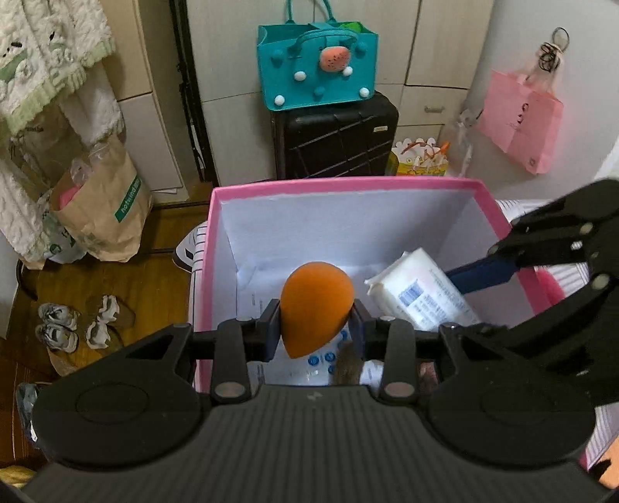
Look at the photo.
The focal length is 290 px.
1. Between the pink puff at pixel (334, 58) and the orange sponge, which one is actually smaller?
the orange sponge
2. In terms of the image's left and right, which way does the orange sponge go to reach the pink paper shopping bag at pixel (521, 117)?
right
3. From the camera's view, to reach the pink puff, which way must the pink paper shopping bag at pixel (521, 117) travel horizontally?
left
4. can you tell me if the orange sponge is down or up from the pink paper shopping bag at pixel (521, 117) in the picture?
down
5. To put the pink puff at the orange sponge, which way in the frame must it move? Answer with up or down.
down
6. Depth check: is the orange sponge closer to or farther from the camera than the pink paper shopping bag at pixel (521, 117) is? Answer closer or farther.
closer
7. Is the orange sponge a place that the pink puff reaches by moving closer to the camera or farther from the camera?
closer
